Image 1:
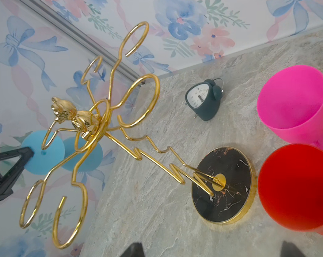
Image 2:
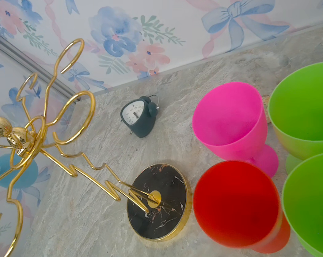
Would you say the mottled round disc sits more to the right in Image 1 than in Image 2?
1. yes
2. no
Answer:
1. yes
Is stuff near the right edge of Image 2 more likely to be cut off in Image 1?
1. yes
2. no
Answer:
1. yes
